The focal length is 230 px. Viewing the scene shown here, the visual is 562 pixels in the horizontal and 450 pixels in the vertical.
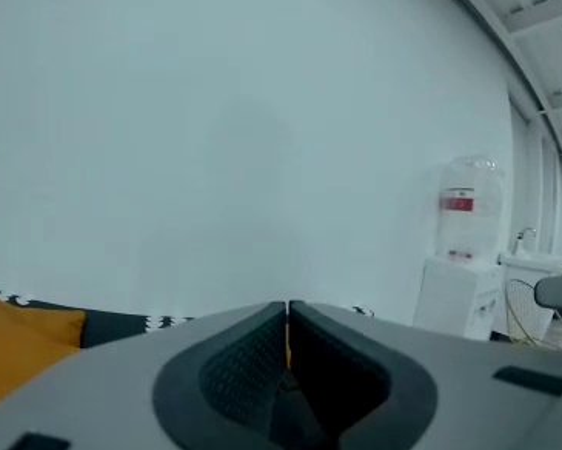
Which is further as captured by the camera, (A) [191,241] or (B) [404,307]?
(B) [404,307]

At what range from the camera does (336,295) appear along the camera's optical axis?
82.8 centimetres

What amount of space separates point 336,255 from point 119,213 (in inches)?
26.72

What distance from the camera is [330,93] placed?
2.347ft

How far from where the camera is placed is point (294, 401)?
16.90 inches

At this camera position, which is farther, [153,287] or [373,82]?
[373,82]

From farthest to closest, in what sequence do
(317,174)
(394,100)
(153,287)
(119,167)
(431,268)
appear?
(431,268) → (394,100) → (317,174) → (153,287) → (119,167)

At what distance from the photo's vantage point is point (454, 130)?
40.83 inches

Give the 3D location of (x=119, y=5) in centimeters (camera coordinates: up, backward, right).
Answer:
(62.3, -41.4, -48.1)

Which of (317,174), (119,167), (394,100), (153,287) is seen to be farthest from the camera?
(394,100)

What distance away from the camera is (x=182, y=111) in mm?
551

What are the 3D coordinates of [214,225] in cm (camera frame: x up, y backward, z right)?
(-0.4, -63.1, -18.3)

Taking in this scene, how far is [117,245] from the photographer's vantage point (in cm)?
53.8

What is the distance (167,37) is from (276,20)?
0.37 m

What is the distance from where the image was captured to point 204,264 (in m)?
0.63

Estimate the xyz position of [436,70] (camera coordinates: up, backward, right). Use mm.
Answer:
(802, -939, 844)

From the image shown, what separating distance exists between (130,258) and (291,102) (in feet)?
2.15

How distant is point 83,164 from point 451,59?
183.1cm

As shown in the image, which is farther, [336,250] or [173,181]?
[336,250]

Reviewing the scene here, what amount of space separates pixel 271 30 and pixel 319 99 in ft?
0.94

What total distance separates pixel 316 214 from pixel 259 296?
12.35 inches

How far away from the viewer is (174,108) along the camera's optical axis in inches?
21.36

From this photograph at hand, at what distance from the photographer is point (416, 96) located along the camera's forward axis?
0.89m
